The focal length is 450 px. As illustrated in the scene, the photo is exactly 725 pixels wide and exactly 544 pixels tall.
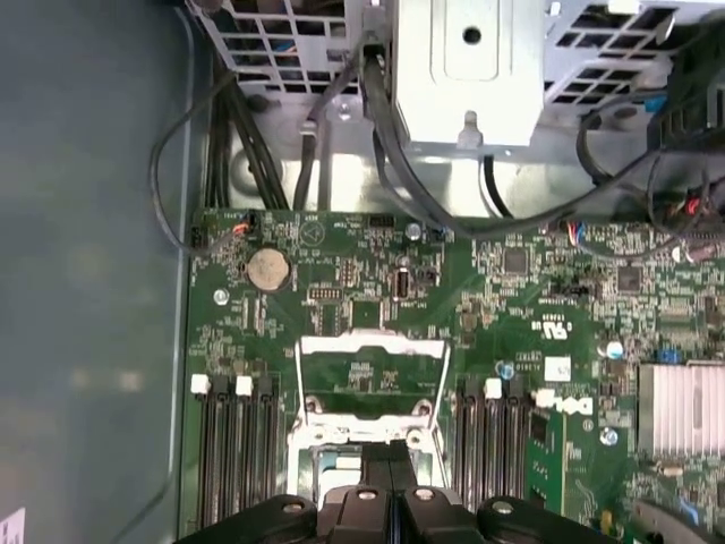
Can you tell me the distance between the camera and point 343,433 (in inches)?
8.47

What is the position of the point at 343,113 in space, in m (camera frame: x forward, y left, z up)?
(0.239, 0.009, 0.086)

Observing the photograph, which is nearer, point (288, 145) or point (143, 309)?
point (143, 309)

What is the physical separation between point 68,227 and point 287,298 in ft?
0.35

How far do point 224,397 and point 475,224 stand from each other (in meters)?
0.14

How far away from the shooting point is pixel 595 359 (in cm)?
22.3

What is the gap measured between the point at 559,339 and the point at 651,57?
0.13m

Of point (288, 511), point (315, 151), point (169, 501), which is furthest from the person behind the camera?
point (315, 151)

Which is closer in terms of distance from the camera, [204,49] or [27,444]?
[27,444]

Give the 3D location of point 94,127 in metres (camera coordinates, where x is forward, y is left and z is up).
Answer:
(0.144, 0.086, 0.048)

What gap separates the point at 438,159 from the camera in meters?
0.24

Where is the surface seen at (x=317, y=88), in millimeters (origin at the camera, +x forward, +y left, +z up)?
(229, 22, 96)

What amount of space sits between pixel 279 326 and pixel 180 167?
0.294 feet

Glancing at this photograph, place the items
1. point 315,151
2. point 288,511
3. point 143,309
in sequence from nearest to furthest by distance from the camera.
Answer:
1. point 288,511
2. point 143,309
3. point 315,151

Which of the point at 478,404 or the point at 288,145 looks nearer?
the point at 478,404

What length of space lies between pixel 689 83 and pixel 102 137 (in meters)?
0.21

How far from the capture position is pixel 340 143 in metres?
0.24

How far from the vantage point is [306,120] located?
0.24 meters

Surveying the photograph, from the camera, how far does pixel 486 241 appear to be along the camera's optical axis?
226 mm

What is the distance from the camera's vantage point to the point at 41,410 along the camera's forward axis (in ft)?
0.40

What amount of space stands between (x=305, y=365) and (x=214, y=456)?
0.06 m

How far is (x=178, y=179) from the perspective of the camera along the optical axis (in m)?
0.21

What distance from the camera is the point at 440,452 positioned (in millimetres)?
215
